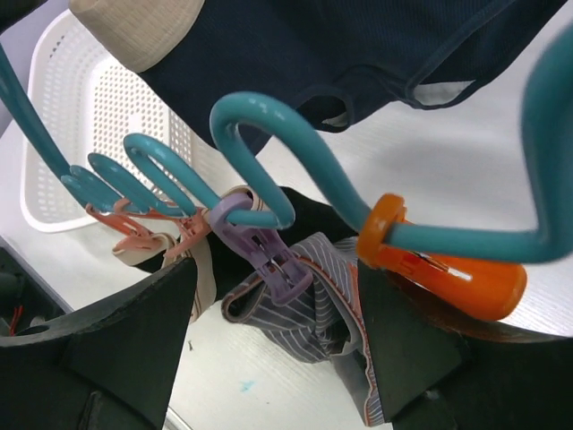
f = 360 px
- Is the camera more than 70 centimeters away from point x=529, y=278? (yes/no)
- no
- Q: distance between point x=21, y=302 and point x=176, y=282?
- about 55.3 centimeters
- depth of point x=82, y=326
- about 7.8 centimeters
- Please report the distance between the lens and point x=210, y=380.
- about 40.7 centimeters
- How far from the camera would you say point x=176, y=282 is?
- about 12.3 centimeters
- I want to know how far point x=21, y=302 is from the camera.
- about 52.7 centimeters
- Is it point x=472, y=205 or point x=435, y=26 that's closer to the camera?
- point x=435, y=26
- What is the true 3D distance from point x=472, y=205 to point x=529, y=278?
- about 8.5 centimeters
